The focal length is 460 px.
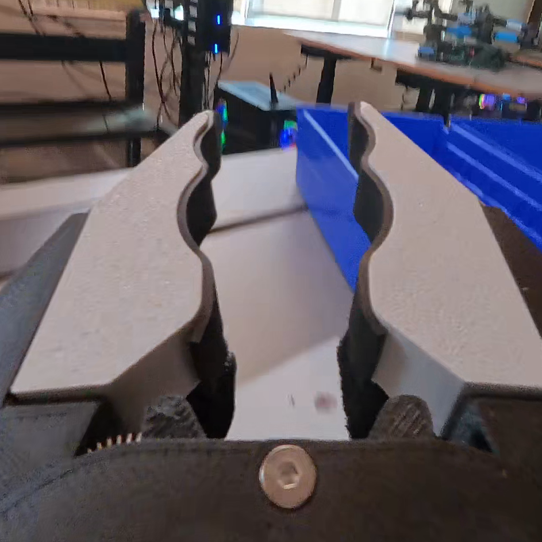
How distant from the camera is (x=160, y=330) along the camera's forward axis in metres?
0.07

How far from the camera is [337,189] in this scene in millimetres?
437

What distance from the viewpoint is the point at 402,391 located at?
0.247 ft

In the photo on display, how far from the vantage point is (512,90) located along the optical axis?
1.65 meters

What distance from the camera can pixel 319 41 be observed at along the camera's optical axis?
2311 mm

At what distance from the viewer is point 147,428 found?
0.07 meters

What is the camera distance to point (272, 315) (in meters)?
0.39

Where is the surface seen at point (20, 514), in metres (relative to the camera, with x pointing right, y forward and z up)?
(-0.025, 0.056, -0.024)

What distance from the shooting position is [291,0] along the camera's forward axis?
2.92 m

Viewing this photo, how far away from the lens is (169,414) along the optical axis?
0.07 meters
